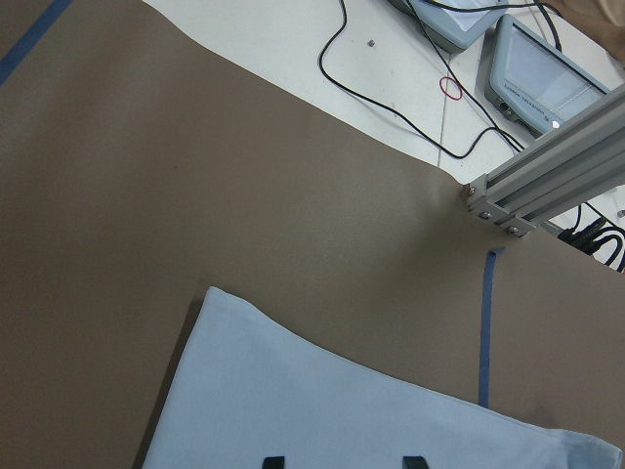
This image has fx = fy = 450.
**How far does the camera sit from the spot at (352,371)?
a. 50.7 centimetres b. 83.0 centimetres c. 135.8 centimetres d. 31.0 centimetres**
d

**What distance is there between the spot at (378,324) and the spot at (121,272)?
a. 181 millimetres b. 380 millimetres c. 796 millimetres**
a

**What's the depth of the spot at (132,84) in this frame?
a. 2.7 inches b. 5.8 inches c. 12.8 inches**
c

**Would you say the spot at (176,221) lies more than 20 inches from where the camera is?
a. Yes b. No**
b

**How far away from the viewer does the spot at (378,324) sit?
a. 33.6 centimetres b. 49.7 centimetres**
a

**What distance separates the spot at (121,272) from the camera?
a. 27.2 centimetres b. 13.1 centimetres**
a

